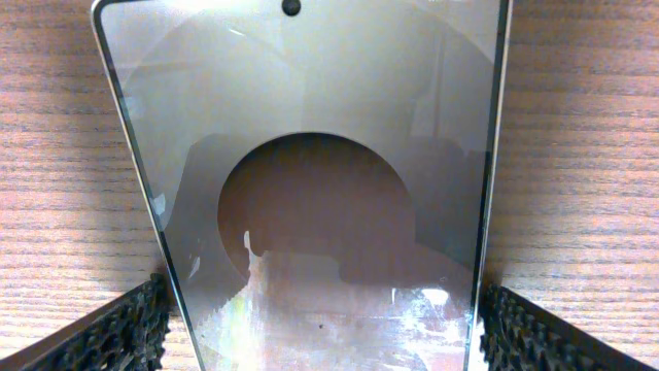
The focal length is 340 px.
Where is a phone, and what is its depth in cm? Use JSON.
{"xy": [310, 107], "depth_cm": 6.8}
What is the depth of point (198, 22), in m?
0.06
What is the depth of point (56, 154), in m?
0.08
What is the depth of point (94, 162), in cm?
8.2
